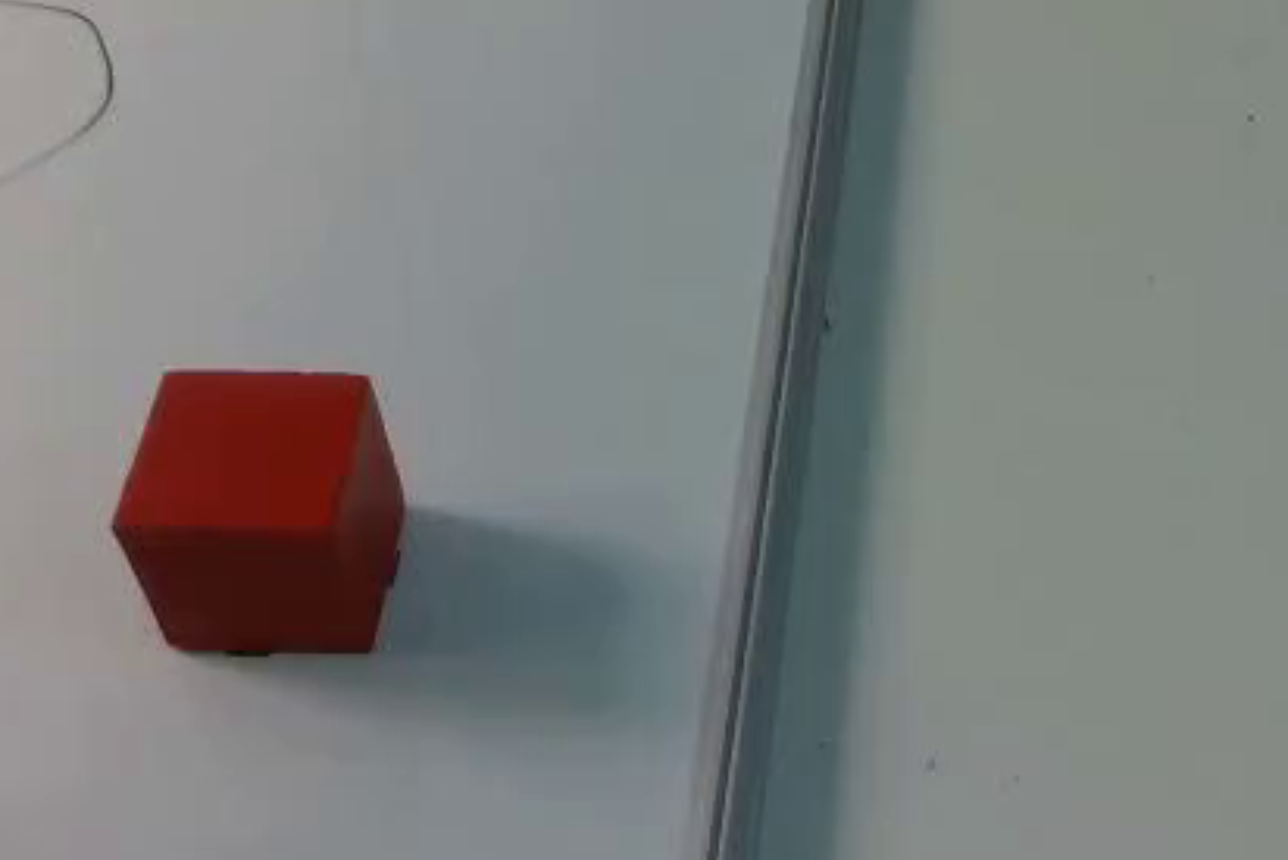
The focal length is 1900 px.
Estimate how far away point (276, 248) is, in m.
0.566
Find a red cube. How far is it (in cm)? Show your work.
Position in the image: (261, 511)
Endpoints: (114, 512), (404, 512)
Apparent size = 404 - 114 = 290 px
Physical size ≈ 7.2 cm
Depth = focal length · physical size / apparent size = 1900 · 7.2 / 290 = 47.2 cm
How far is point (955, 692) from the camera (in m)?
0.456
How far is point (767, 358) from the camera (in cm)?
52.7
